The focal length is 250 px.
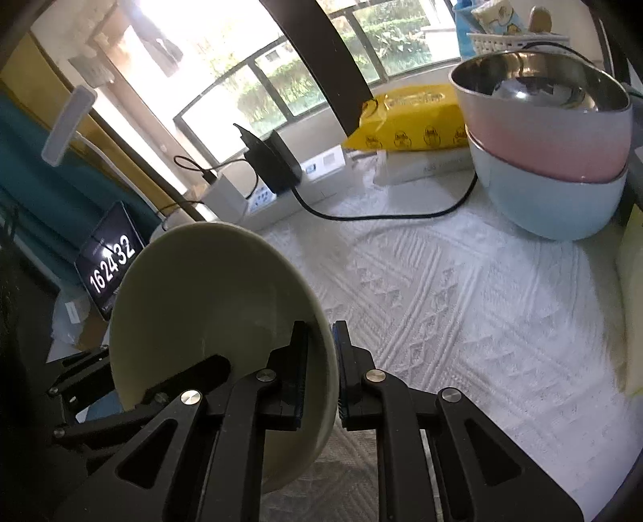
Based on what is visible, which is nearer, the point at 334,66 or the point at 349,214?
the point at 349,214

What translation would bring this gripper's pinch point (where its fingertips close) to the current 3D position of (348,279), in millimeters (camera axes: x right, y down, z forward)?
(22, -23, 59)

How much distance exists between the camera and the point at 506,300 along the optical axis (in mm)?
112

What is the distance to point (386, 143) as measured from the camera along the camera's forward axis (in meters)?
0.211

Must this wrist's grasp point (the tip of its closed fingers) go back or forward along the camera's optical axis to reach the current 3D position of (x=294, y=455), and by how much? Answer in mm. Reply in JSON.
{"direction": "back", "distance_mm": 43}

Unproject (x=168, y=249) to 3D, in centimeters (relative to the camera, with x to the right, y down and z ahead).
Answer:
(-7.2, -0.6, 10.4)

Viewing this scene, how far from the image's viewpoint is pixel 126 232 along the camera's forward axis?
36.8 centimetres

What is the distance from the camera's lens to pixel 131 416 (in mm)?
64

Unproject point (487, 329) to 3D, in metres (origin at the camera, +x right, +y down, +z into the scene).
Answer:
(0.094, 0.037, 0.111)

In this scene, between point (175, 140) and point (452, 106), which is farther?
point (175, 140)

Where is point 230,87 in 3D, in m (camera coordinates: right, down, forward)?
(-0.635, -1.260, 1.376)

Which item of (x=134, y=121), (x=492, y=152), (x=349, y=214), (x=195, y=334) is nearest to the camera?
(x=492, y=152)

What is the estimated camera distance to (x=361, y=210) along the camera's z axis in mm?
232

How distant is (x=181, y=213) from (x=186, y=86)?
5.657 ft

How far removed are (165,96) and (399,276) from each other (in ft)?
6.904

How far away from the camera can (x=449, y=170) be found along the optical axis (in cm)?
19.4

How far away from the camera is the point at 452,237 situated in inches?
6.29

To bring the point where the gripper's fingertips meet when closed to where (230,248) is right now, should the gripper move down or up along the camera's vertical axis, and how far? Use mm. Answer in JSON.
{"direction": "up", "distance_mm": 43}

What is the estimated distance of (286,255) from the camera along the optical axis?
0.247 m

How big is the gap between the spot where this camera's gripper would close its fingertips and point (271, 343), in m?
0.029

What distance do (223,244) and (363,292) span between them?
10.5 centimetres

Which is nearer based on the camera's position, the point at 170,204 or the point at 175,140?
the point at 170,204

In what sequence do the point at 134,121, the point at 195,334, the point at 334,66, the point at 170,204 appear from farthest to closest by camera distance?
the point at 134,121 > the point at 170,204 > the point at 334,66 > the point at 195,334

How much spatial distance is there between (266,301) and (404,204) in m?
0.147

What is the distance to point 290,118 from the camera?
1617mm

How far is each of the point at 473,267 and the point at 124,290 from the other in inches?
8.00

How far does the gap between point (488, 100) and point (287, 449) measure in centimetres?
18.3
